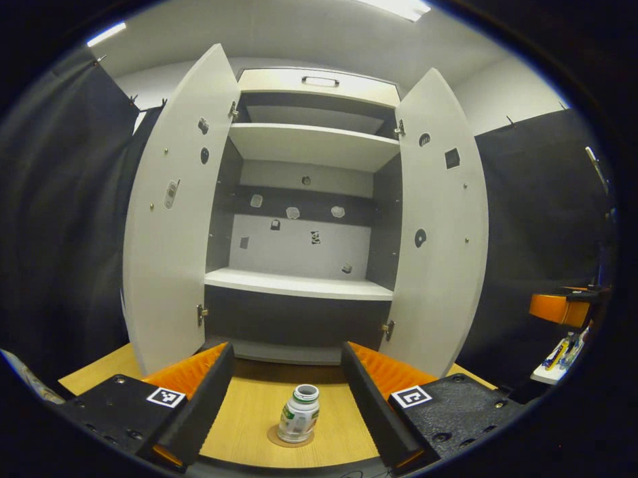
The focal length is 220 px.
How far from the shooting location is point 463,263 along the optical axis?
285 mm

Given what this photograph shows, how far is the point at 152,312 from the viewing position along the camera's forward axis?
0.244 m

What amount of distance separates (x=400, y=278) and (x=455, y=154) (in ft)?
1.070

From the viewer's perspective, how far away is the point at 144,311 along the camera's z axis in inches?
8.84

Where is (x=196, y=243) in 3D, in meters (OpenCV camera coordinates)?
(-0.255, 0.009, 0.401)

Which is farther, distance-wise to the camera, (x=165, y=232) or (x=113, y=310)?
(x=113, y=310)

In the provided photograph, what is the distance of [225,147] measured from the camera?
0.532 metres

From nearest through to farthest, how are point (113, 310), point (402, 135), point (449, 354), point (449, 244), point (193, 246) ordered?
point (449, 354)
point (449, 244)
point (193, 246)
point (402, 135)
point (113, 310)

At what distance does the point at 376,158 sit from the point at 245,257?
585 millimetres

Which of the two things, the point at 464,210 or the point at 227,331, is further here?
the point at 227,331

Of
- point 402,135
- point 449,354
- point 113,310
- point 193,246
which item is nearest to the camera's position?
point 449,354

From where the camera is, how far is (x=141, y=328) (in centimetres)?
21.2

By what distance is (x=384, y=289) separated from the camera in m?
0.574

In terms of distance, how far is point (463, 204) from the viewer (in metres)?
0.296

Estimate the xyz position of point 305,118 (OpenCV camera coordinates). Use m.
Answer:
(-0.035, -0.496, 0.678)

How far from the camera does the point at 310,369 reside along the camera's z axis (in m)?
0.570

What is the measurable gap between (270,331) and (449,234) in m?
0.579

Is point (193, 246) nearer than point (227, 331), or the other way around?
point (193, 246)

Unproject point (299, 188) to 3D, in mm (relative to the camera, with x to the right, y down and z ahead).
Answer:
(-66, -205, 757)

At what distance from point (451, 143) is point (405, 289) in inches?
14.01

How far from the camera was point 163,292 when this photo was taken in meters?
0.279

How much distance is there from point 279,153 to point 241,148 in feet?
0.428

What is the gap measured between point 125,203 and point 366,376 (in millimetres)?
1161
